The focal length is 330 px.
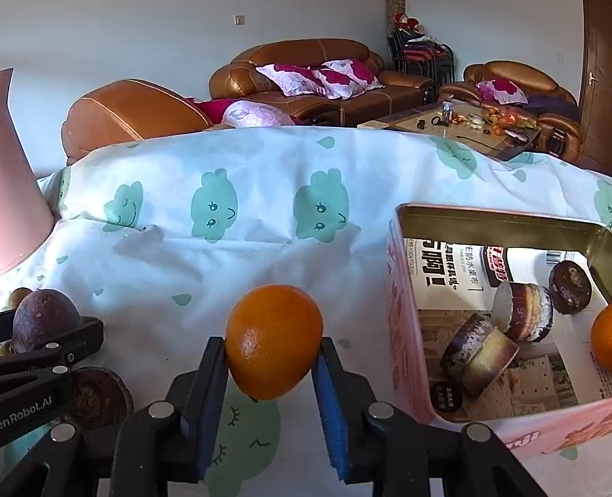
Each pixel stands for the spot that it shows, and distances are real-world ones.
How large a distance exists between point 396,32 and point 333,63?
1.45 metres

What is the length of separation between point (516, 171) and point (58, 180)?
48.6cm

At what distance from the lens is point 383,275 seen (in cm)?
22.4

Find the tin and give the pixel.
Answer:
(534, 430)

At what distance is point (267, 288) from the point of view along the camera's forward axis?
0.392 ft

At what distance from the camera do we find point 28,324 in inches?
5.19

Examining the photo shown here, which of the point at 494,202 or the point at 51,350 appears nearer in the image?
the point at 51,350

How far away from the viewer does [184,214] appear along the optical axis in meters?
0.28

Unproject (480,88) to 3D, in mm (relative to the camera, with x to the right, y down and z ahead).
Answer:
(1812, -1614, 2761)

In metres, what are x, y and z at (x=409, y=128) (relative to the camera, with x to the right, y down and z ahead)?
(0.532, -0.603, 1.547)

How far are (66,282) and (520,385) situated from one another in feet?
1.04

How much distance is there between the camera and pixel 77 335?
148mm

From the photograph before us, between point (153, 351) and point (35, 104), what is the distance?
2.24 metres

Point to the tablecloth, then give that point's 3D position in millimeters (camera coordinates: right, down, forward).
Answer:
(264, 225), at (-33, -19, 262)

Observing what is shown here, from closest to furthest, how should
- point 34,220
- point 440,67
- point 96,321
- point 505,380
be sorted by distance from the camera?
1. point 505,380
2. point 96,321
3. point 34,220
4. point 440,67

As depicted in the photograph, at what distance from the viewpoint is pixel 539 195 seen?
0.739ft

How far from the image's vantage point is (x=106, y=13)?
148.9 cm

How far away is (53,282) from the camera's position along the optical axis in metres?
0.21

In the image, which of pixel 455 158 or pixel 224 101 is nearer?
pixel 455 158
